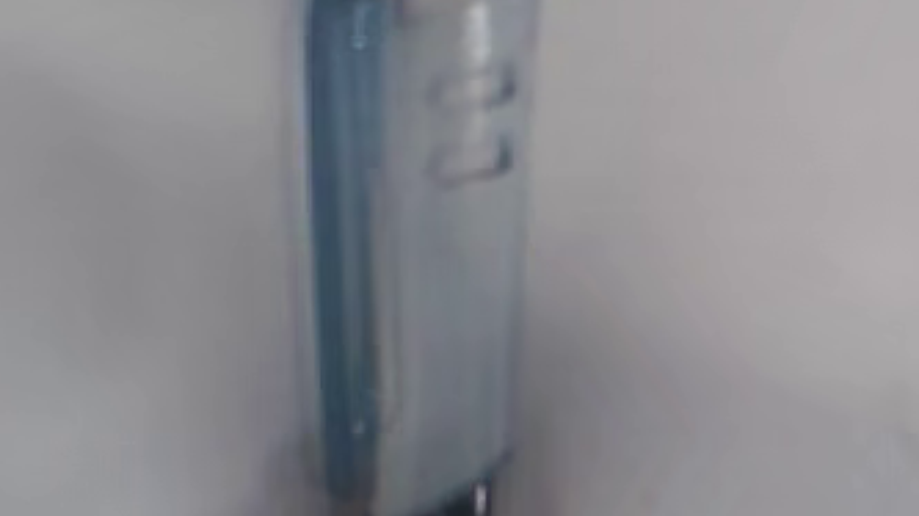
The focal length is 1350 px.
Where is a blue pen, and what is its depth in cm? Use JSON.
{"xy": [423, 9], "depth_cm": 8.6}
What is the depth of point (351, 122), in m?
0.088
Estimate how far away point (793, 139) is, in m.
0.099
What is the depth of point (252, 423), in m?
0.104
